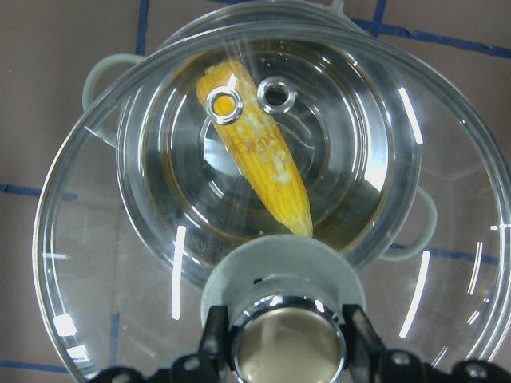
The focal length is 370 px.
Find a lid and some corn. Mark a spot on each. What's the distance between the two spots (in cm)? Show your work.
Lid: pixel (114, 282), depth ≈ 40.8 cm
Corn: pixel (252, 139), depth ≈ 24.6 cm
Gap in the image plane ≈ 20.8 cm
Depth gap = 40.8 - 24.6 = 16.2 cm
Total distance = sqrt(gap in the image plane^2 + depth gap^2) = sqrt(20.8^2 + 16.2^2) = 26.4 cm
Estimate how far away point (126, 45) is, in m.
0.387
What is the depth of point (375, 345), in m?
0.122
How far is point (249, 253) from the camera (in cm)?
15.4
